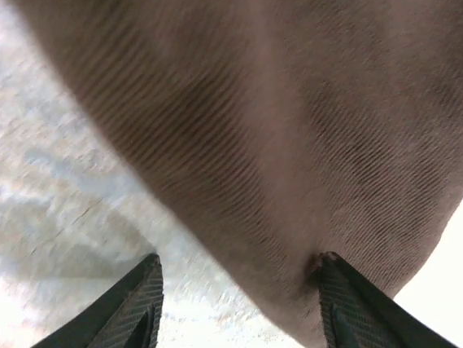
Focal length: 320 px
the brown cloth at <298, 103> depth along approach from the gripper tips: 1.7 cm.
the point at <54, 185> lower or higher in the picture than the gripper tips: Higher.
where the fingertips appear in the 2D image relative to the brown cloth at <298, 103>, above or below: Below.
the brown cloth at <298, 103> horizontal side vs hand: Right.
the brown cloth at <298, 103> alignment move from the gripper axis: 1.6 cm to the right, then 4.6 cm up.
